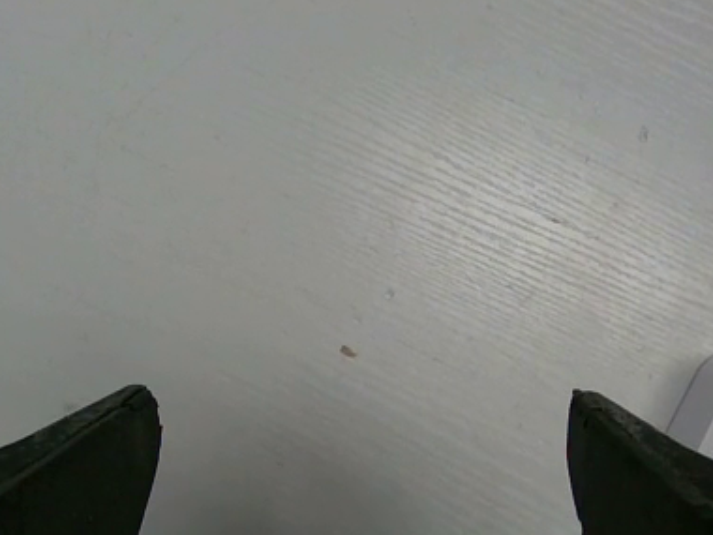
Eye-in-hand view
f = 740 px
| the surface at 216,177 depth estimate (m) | 0.32 |
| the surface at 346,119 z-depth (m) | 0.31 |
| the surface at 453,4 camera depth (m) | 0.32 |
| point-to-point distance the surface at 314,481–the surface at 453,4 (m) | 0.21 |
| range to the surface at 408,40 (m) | 0.32 |
